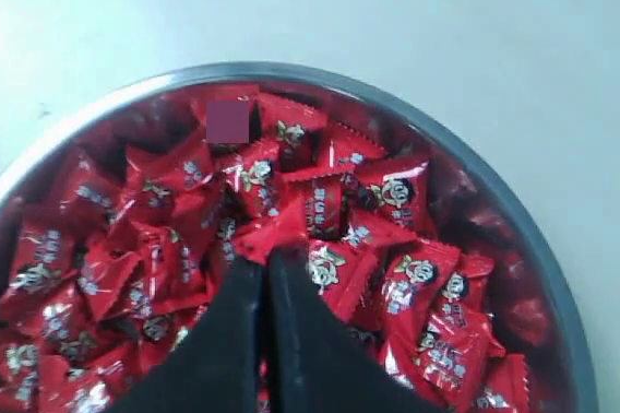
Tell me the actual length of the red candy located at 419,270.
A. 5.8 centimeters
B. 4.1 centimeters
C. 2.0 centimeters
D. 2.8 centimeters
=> B.
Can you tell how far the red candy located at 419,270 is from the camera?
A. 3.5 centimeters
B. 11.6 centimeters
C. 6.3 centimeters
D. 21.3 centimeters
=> D.
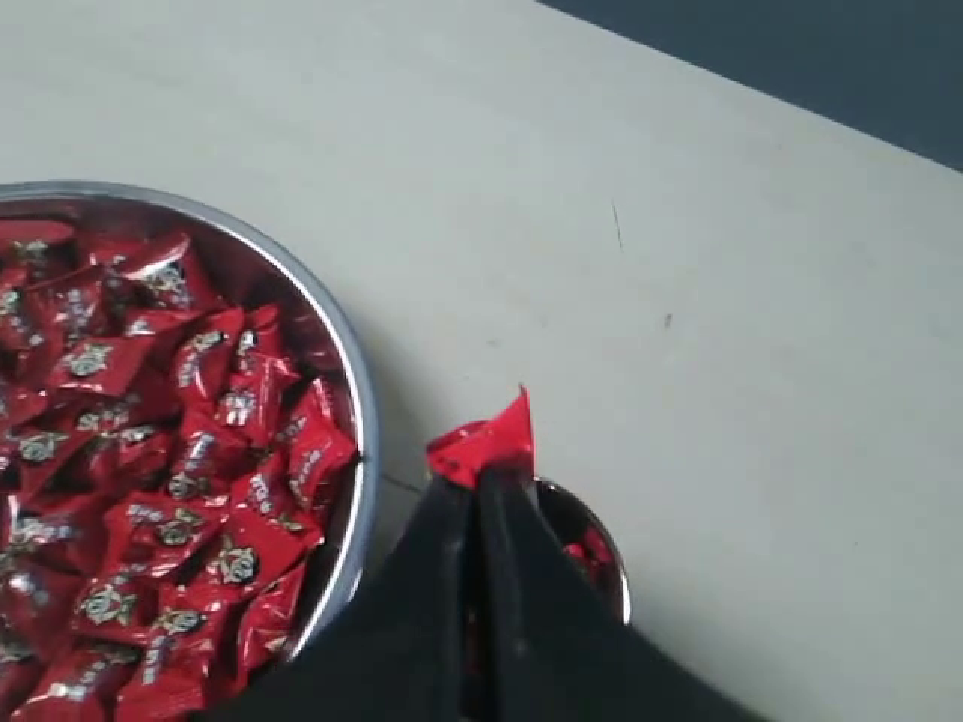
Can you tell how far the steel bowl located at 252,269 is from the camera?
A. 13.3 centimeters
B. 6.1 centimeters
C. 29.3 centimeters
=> C.
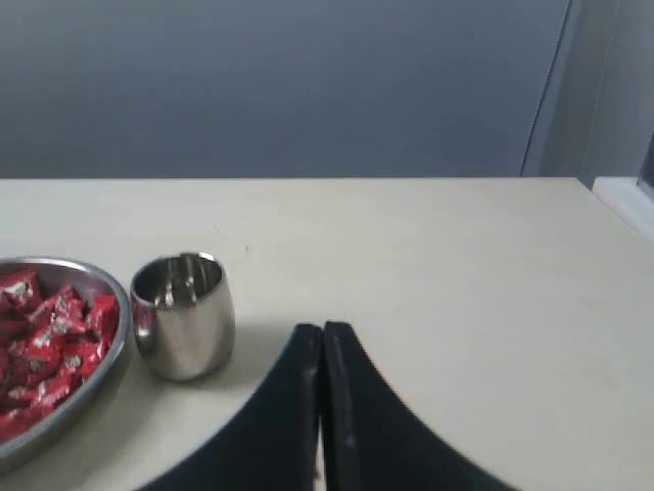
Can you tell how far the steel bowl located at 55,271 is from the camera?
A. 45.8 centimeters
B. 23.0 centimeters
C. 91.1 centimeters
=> A.
